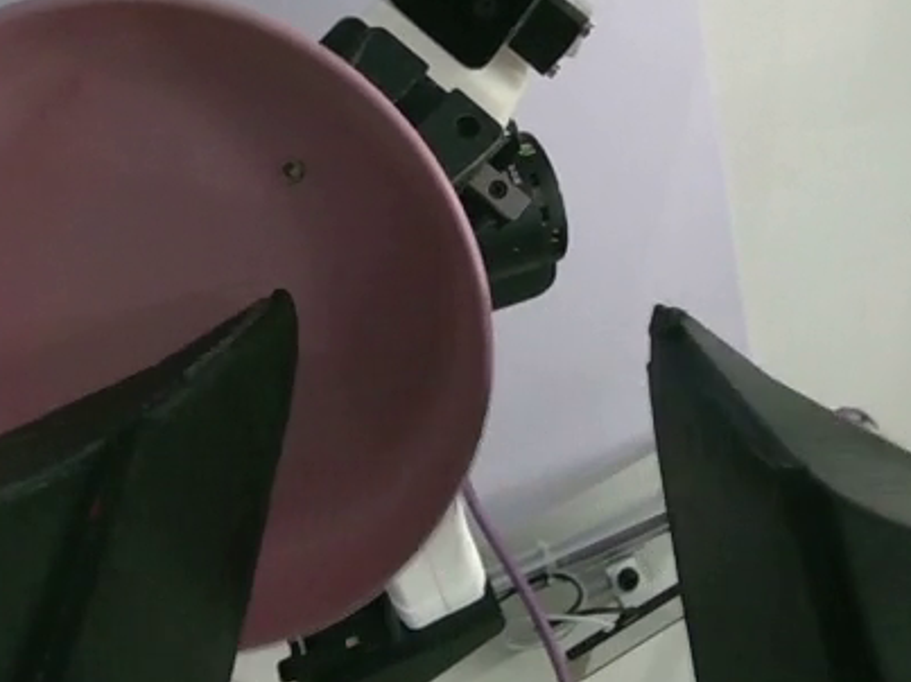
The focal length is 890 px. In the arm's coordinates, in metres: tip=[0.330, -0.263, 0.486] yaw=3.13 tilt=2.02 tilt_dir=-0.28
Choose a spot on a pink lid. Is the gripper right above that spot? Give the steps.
Pink lid: pixel (98, 168)
Spot straight below the gripper: (418, 342)
Gap right in the image ≈ -0.051 m
Gap up in the image ≈ -0.009 m, after correcting for the viewing angle (in raw pixels, the point is above the landing spot)
Image right, in the arm's axes = (cos(yaw), sin(yaw)) = (cos(3.13), sin(3.13)) = (-1.000, 0.012)
Image up, in the arm's axes = (-sin(yaw), cos(yaw)) = (-0.012, -1.000)
Move = gap right · image right + gap up · image up = -0.051 · (-1.000, 0.012) + (-0.009) · (-0.012, -1.000) = (0.051, 0.008) m
New position = tip + move = (0.330, -0.263) + (0.051, 0.008) = (0.381, -0.255) m
Distance to move = √(0.051² + 0.008²) = 0.052 m
Lined up (within 0.02 m)? 0.052 ≥ 0.02, so no
